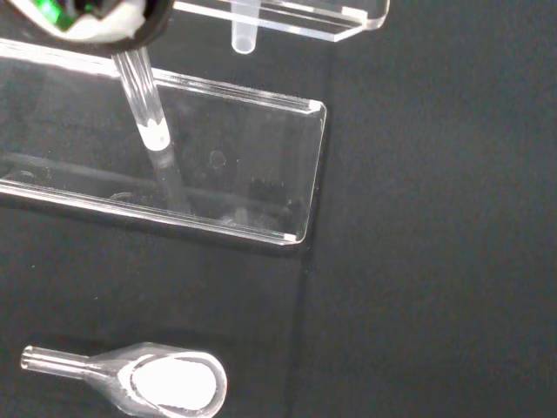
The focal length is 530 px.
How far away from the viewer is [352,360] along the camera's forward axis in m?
0.297

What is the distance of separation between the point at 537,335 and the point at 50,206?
29.2cm

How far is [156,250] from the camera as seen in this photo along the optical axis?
0.308m

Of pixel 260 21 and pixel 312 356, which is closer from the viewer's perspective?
pixel 260 21

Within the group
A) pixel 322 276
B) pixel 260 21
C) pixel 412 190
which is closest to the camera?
pixel 260 21

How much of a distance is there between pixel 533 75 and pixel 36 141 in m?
0.329

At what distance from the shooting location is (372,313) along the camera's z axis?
0.306m

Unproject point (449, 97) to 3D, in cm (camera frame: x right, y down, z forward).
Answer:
(11.3, -7.6, 36.0)

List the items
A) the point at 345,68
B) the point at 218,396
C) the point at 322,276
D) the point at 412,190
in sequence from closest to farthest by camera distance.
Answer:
the point at 218,396 < the point at 322,276 < the point at 412,190 < the point at 345,68

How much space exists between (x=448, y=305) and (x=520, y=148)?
0.392ft

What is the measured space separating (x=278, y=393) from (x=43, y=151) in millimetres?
196

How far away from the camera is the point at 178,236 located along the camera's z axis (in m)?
0.312

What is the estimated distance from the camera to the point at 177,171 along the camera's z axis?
1.060 ft

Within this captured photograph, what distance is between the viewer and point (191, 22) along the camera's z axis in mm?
363

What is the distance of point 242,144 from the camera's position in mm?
333

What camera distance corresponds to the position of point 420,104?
0.356 m

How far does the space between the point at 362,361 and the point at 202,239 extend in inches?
4.50

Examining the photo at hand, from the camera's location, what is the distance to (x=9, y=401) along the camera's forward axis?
275 mm

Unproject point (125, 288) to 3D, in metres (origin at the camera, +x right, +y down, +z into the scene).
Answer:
(-0.087, 0.044, 0.299)

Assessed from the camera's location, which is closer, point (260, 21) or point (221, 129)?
point (260, 21)

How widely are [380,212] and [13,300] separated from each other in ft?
0.707

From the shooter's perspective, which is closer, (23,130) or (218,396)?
(218,396)

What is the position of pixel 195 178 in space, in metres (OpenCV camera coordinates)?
(-0.052, -0.019, 0.323)
